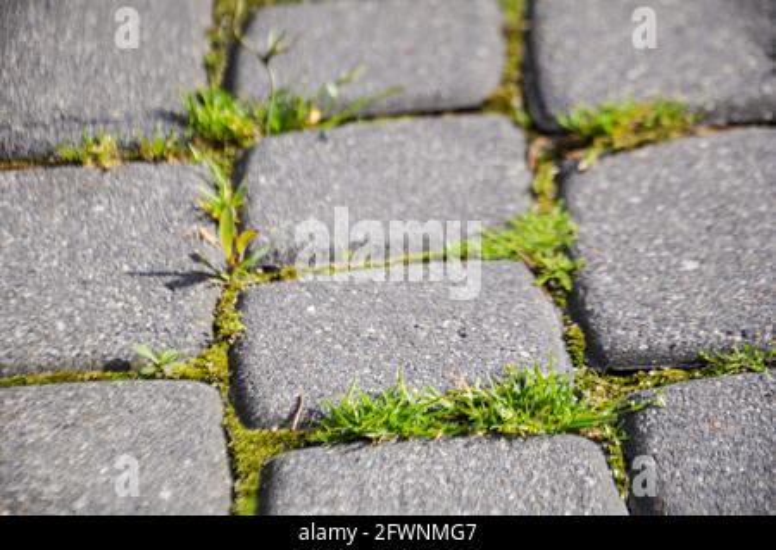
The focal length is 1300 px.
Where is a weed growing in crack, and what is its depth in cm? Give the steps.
Position in the image: (469, 409)
Edge pixels: (321, 423), (649, 402)
Span in pixels = √((649 − 321)² + (423 − 402)²) = 329 px
Physical span ≈ 11.7 cm
Distance from the camera = focal length × physical span ÷ span in pixels = 1300 × 11.7 ÷ 329 = 46.2 cm
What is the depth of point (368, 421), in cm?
45.7
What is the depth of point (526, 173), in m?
0.565
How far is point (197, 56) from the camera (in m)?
0.608
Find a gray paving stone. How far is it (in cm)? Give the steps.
Position in the image: (445, 478)
Edge pixels: (262, 481), (611, 478)
Span in pixels = √((611 − 262)² + (481 − 478)²) = 349 px
Physical span ≈ 11.9 cm
Distance from the camera = focal length × physical span ÷ span in pixels = 1300 × 11.9 ÷ 349 = 44.3 cm
